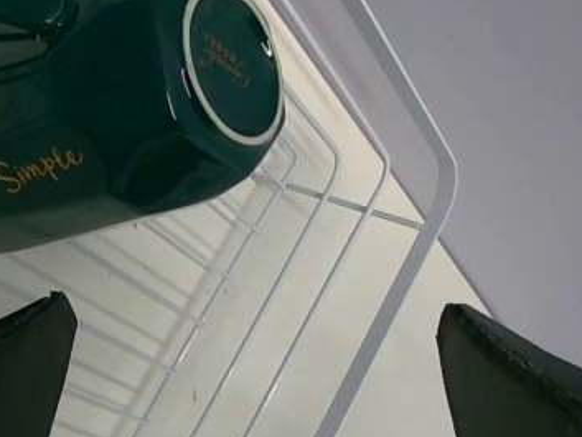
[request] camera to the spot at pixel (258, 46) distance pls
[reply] 0.191 metres
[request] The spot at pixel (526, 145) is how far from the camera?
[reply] 0.379 metres
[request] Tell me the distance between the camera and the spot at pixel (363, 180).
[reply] 0.456 metres
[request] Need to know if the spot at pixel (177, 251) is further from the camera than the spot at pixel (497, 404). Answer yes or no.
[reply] Yes
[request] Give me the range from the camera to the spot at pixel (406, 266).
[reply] 0.320 metres
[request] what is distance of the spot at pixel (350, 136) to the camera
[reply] 0.437 metres
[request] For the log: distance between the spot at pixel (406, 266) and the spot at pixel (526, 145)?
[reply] 0.120 metres
